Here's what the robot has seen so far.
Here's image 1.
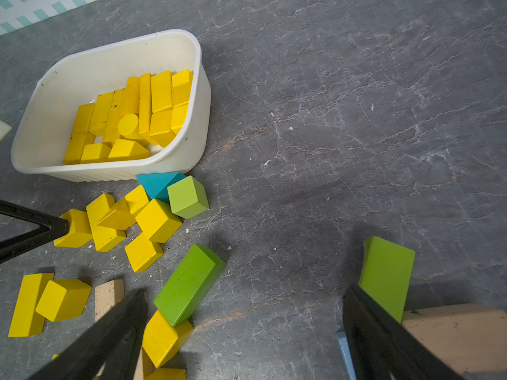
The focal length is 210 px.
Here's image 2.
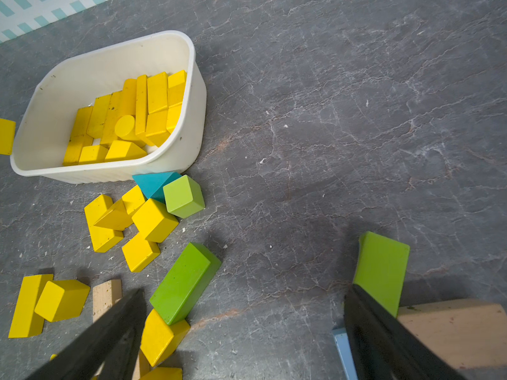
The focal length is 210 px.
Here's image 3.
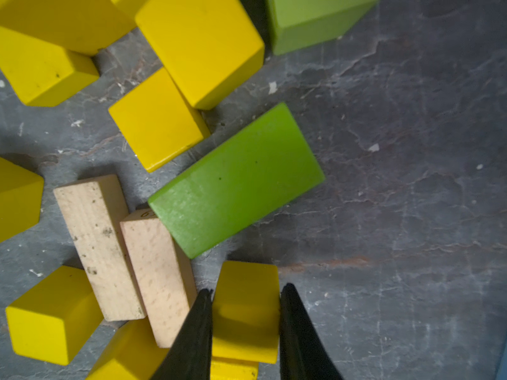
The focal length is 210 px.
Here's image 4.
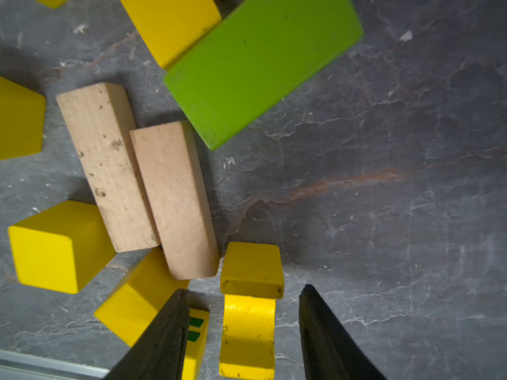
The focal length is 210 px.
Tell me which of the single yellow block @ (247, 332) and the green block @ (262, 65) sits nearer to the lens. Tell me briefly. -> The green block is closest.
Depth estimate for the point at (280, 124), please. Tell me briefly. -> Close to 10.3 cm.
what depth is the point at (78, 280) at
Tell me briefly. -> Roughly 9.7 cm.
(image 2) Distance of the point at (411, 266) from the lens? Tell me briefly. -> It's 18.3 cm away.
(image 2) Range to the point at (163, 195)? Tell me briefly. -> That's 23.1 cm.
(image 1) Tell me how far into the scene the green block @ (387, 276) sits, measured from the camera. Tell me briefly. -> Roughly 16.2 cm from the viewpoint.
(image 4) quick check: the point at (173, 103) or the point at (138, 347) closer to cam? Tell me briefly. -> The point at (138, 347), I think.
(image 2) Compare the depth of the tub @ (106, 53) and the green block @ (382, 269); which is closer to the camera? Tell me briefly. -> That's the green block.
